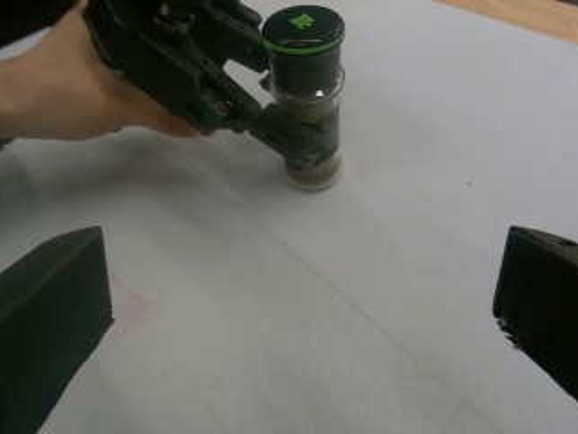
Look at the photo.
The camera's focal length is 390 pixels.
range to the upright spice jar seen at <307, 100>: 21 cm
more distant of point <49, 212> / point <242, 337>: Point <49, 212>
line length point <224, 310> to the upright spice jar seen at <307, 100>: 12 cm
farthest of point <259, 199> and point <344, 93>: Point <344, 93>
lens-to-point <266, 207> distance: 26 cm
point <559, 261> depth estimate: 8 cm
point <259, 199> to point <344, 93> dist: 12 cm
